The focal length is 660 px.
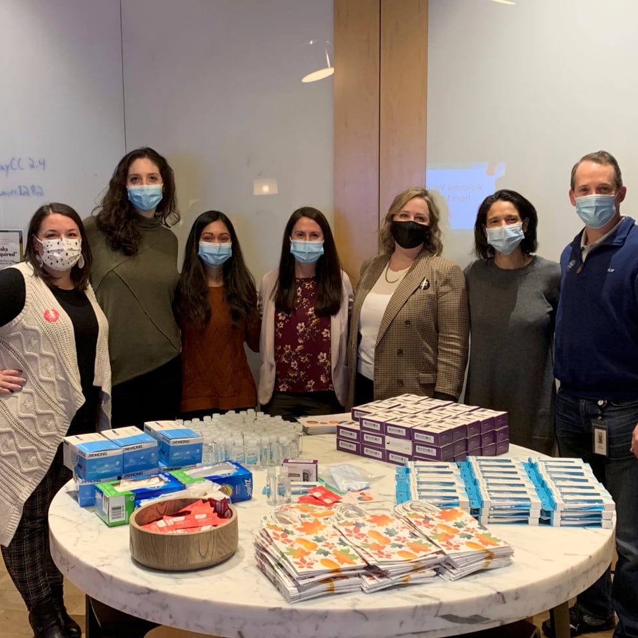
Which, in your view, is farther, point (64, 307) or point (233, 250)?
point (233, 250)

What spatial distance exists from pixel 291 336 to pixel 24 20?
7.80 ft

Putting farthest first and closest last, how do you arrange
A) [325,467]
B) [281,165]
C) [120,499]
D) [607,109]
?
[281,165], [607,109], [325,467], [120,499]

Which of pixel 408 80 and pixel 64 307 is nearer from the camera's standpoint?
pixel 64 307

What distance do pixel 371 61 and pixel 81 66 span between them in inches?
63.3

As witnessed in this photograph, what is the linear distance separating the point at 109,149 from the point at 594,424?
2814mm

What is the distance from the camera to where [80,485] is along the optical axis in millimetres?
1604

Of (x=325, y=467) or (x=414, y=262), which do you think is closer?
(x=325, y=467)

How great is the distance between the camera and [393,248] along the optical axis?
119 inches

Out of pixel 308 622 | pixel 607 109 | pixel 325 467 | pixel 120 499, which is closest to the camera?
pixel 308 622

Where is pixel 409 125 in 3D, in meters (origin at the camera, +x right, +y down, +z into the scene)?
(0.45, -0.96, 3.27)

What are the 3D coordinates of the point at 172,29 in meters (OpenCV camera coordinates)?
(-0.79, -1.55, 3.52)

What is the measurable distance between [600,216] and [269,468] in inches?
60.1

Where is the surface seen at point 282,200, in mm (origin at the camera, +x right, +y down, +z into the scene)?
(-195, -633, 3497)

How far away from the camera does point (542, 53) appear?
10.0 feet

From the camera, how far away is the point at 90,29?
3599mm

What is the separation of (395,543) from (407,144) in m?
2.40

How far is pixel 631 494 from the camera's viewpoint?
227 centimetres

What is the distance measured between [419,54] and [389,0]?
30 cm

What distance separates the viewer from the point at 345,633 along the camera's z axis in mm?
1137

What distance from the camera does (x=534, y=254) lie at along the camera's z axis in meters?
2.90

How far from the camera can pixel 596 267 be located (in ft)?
7.69

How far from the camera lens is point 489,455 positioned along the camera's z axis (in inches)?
79.3
